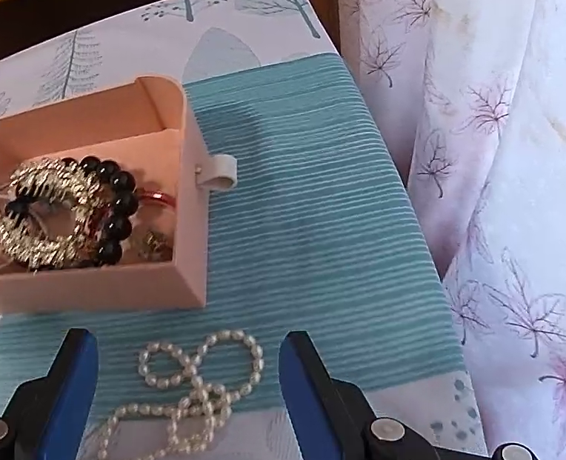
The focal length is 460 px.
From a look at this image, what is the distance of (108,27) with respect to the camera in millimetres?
386

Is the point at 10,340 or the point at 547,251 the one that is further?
the point at 547,251

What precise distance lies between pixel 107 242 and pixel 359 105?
18.0cm

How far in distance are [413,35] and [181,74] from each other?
1.287ft

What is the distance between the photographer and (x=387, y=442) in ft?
0.25

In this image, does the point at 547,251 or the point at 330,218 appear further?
the point at 547,251

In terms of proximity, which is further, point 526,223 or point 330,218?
point 526,223

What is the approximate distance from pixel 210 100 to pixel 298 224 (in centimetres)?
12.1

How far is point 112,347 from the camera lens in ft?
0.73

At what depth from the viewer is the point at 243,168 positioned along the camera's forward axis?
0.27 metres

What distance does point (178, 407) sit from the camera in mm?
202

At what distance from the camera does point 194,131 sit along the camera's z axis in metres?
0.24

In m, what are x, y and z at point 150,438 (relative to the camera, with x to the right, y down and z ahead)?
(-0.060, 0.100, 0.195)

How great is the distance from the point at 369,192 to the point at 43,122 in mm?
216

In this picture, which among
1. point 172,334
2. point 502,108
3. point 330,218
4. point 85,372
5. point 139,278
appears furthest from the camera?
point 502,108

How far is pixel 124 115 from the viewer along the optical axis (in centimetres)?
27.9

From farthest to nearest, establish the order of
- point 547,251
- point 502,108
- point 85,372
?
point 502,108, point 547,251, point 85,372

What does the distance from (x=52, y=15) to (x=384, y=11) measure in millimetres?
701

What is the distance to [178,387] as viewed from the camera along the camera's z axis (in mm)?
207

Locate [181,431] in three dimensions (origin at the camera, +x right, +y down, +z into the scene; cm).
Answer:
(-4.4, 9.5, 19.5)

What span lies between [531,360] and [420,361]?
226mm

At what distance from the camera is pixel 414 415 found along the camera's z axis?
0.627 feet

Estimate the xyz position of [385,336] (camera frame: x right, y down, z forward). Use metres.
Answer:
(0.051, 0.050, 0.212)
